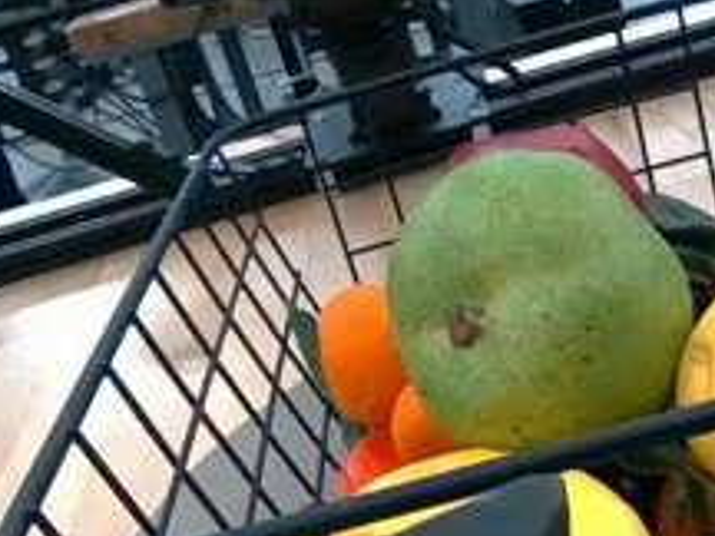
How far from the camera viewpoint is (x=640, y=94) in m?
0.715

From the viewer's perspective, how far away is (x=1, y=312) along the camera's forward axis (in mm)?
718

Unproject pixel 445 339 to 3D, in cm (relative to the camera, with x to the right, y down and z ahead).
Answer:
(2.2, 1.7, 26.0)

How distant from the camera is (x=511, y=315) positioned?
25.2 centimetres

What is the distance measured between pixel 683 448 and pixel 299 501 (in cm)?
21.3

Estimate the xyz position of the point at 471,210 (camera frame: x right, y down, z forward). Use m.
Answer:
(0.029, -0.014, 0.265)

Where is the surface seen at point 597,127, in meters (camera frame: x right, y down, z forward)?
(0.158, -0.092, 0.696)

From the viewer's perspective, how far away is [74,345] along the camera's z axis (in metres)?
0.633

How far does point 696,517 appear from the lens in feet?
0.799

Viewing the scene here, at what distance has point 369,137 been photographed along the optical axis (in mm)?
749

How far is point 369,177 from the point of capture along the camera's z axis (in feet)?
2.173

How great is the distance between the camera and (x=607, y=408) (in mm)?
251

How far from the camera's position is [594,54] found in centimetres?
76.7
